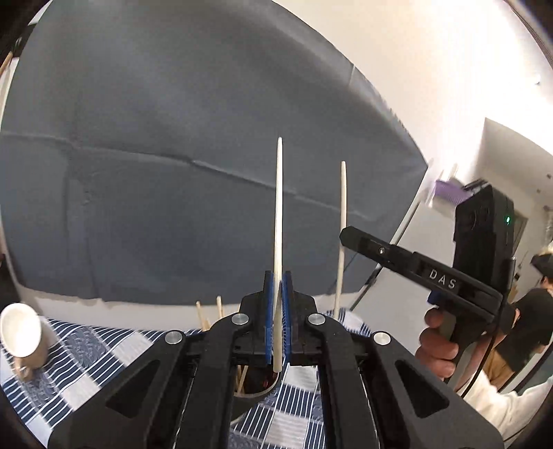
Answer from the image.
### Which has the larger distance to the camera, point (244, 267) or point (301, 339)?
Between point (301, 339) and point (244, 267), the one that lies farther from the camera is point (244, 267).

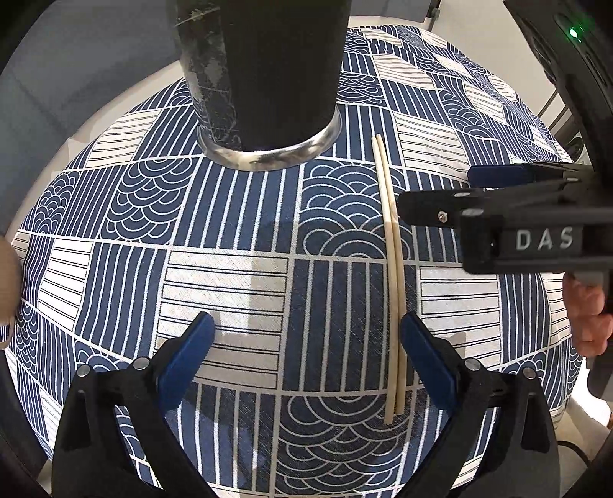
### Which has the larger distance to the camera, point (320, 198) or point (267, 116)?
Between point (267, 116) and point (320, 198), the one that lies farther from the camera is point (320, 198).

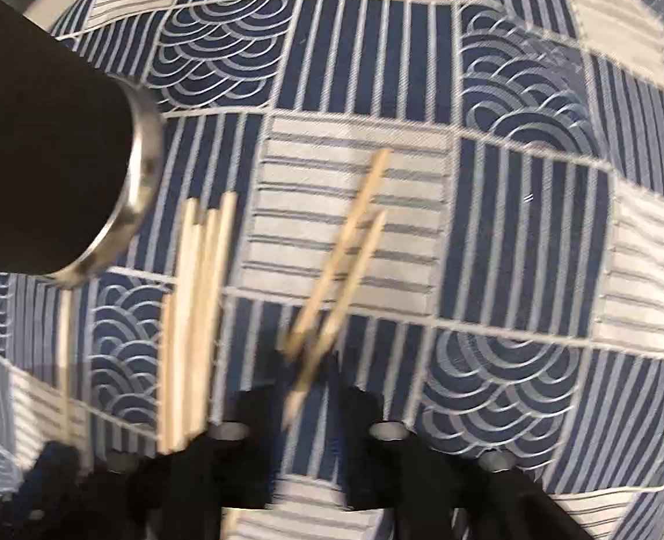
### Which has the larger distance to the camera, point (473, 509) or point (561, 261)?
Between point (561, 261) and point (473, 509), the one that lies farther from the camera is point (561, 261).

